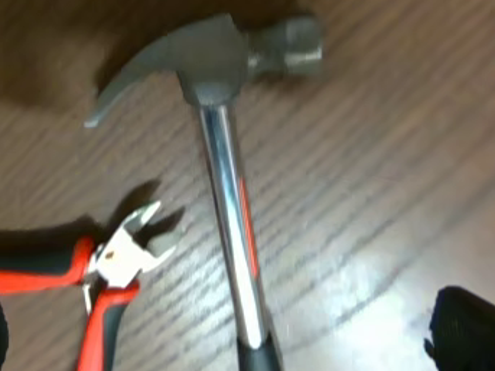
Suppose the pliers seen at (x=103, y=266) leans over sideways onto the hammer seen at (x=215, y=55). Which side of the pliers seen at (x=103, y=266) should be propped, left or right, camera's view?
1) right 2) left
1

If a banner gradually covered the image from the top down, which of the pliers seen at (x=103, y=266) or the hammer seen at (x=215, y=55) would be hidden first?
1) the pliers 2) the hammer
2

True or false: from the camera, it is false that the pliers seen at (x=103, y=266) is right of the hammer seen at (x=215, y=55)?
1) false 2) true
2

